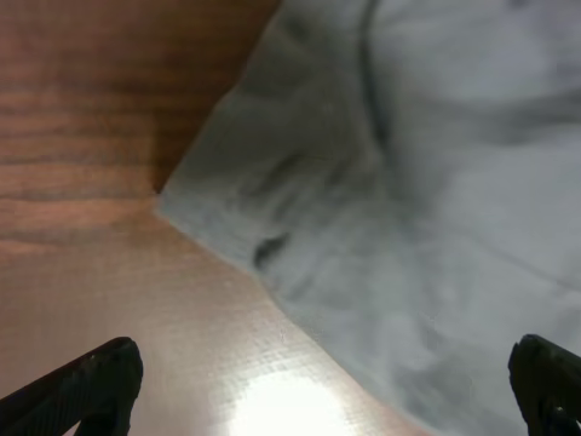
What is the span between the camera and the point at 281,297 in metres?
0.197

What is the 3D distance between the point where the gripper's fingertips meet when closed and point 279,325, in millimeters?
106

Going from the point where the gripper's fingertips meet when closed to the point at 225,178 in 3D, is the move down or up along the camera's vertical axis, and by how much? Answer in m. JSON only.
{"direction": "up", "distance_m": 0.053}

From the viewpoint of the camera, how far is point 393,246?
20.5 centimetres

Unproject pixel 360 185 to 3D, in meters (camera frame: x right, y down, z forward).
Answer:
(0.036, -0.017, 0.201)

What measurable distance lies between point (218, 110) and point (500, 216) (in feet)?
0.533

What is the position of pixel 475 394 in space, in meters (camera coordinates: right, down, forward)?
(0.106, 0.101, 0.215)

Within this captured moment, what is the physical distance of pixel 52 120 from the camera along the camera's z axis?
18.0 centimetres

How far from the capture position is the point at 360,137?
20.0cm

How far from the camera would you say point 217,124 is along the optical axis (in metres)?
0.190

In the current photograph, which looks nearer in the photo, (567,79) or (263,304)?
(263,304)

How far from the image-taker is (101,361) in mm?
84

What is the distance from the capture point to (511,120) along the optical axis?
0.212 metres

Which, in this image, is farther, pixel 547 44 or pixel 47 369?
pixel 547 44

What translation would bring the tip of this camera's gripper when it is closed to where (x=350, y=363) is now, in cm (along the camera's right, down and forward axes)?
(2.3, 4.3, 10.9)

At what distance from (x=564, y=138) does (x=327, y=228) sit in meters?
0.154

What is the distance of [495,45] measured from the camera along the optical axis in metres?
0.209

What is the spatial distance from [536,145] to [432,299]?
0.357 feet

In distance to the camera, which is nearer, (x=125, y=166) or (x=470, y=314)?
(x=125, y=166)

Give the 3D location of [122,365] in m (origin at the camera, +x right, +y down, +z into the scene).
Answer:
(-0.038, 0.033, 0.092)

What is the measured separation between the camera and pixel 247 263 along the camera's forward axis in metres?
0.194

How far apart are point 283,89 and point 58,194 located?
0.112 metres

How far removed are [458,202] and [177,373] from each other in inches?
6.61

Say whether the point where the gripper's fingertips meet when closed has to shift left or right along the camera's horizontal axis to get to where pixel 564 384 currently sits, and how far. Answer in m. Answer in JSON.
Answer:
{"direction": "right", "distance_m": 0.044}

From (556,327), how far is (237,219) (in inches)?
7.85
